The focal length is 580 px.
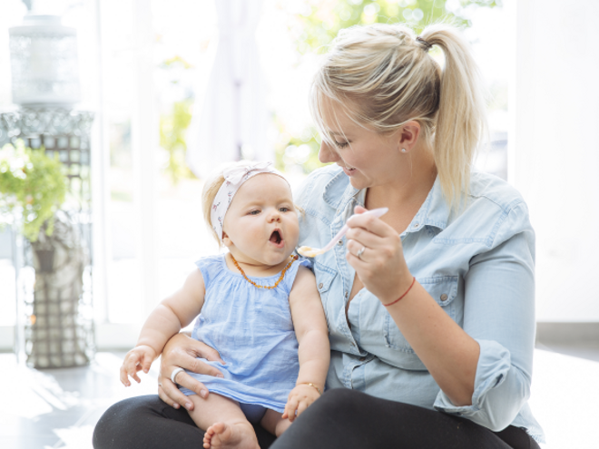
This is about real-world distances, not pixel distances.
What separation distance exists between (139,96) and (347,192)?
2350 mm

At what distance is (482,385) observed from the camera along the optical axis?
991 millimetres

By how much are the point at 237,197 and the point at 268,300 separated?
28 centimetres

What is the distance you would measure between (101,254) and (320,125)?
8.55 ft

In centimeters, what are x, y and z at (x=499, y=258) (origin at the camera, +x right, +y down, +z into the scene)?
(39, 7, 113)

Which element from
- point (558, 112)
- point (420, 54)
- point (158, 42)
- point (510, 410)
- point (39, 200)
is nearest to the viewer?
point (510, 410)

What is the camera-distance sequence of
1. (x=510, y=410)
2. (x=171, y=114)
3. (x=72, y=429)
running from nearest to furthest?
(x=510, y=410) → (x=72, y=429) → (x=171, y=114)

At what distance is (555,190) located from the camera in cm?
347

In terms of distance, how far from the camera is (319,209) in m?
1.50

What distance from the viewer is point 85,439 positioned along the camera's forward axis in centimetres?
219

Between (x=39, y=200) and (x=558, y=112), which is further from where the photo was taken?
(x=558, y=112)

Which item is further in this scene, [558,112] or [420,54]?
[558,112]

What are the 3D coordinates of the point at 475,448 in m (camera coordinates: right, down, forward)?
(0.31, 0.40, 1.02)

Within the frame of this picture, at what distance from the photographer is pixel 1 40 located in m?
3.54

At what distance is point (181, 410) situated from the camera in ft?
4.25

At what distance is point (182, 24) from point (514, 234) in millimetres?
3982

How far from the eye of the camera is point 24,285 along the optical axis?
309cm

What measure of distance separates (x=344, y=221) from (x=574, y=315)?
269 cm

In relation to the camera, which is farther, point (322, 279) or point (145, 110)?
point (145, 110)

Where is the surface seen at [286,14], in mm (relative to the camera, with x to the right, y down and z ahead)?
(-167, -2678, 7320)

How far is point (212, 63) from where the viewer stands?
328 cm

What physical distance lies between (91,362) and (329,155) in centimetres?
240

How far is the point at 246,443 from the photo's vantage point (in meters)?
1.17
